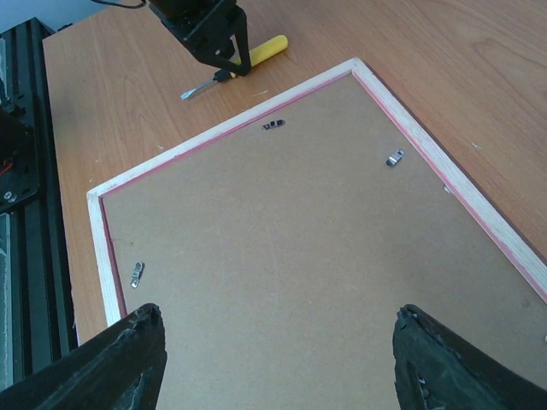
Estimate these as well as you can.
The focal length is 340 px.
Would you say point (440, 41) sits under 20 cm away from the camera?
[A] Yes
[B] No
[B] No
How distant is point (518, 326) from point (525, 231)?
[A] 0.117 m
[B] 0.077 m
[B] 0.077 m
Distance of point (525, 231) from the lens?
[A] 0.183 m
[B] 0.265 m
[B] 0.265 m
